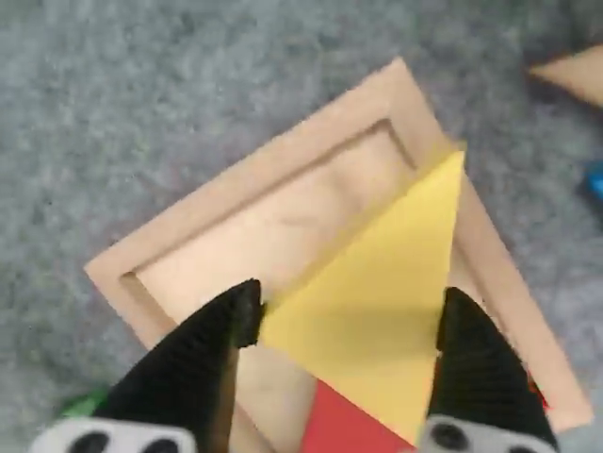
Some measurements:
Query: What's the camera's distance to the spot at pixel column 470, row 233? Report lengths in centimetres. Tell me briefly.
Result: The distance from the camera to the spot at pixel column 470, row 233 is 12.8 cm.
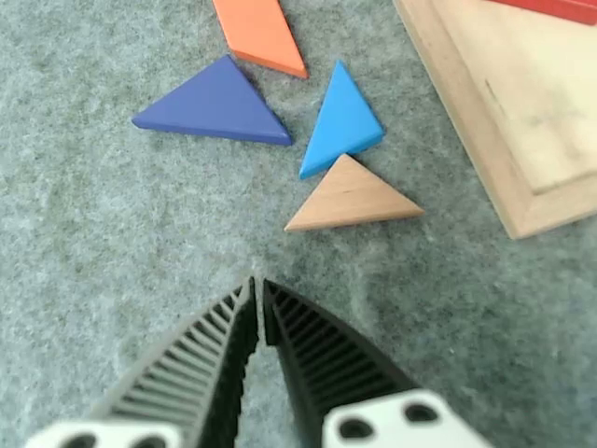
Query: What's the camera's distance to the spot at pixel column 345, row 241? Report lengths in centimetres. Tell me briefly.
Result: The distance from the camera to the spot at pixel column 345, row 241 is 15.3 cm.
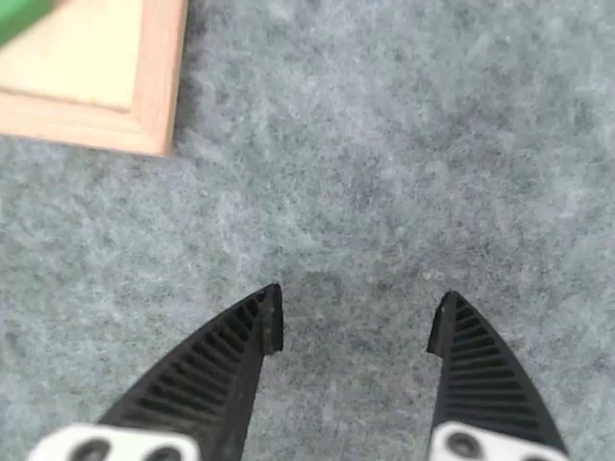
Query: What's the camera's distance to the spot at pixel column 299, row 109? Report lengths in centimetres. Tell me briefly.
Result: The distance from the camera to the spot at pixel column 299, row 109 is 12.9 cm.
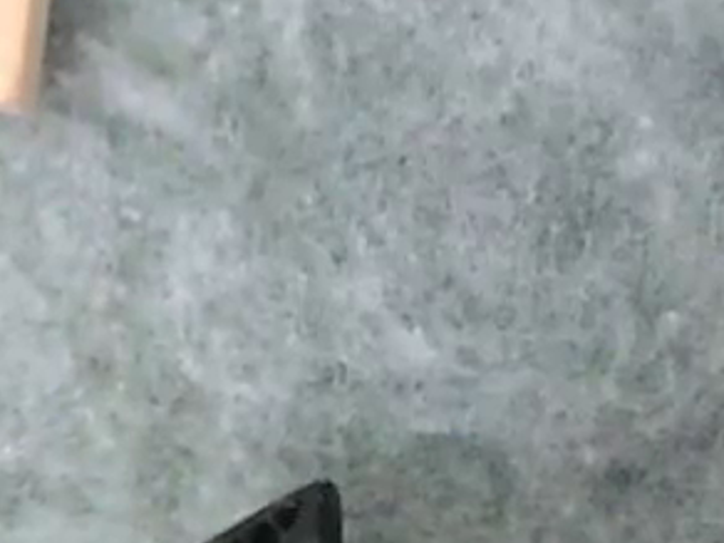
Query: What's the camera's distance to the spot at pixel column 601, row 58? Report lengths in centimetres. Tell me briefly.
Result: The distance from the camera to the spot at pixel column 601, row 58 is 12.6 cm.
